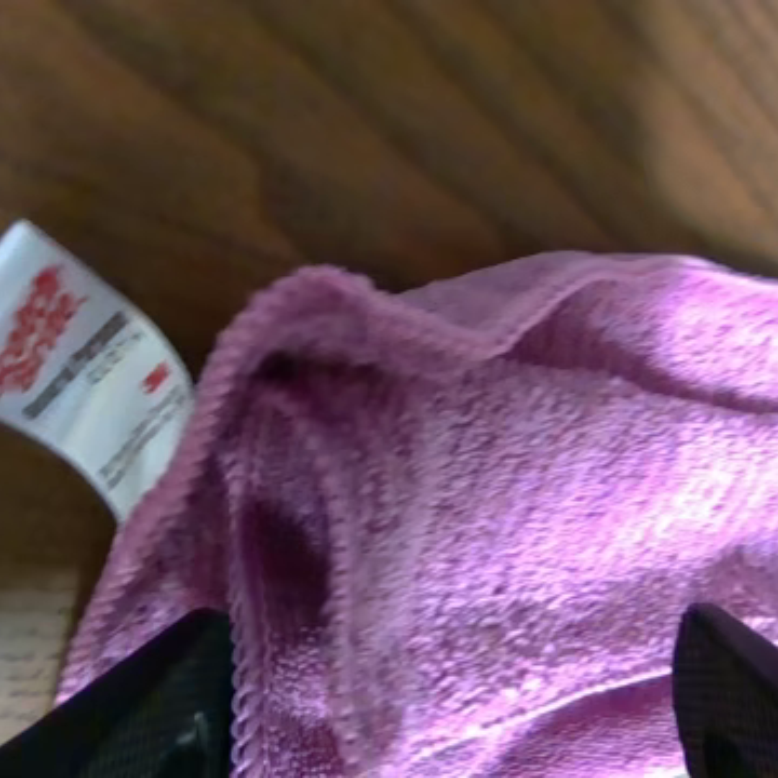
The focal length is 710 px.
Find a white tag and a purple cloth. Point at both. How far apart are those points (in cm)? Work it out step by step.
White tag: pixel (39, 353), depth ≈ 8.8 cm
Purple cloth: pixel (467, 457), depth ≈ 11.7 cm
Offset in the image plane ≈ 5.7 cm
Depth offset = 11.7 - 8.8 = 2.9 cm
Straight-line distance = √(offset in the image plane² + depth offset²) = √(5.7² + 2.9²) = 6.4 cm
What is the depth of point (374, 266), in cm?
11.1
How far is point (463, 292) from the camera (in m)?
0.112
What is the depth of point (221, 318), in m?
0.100
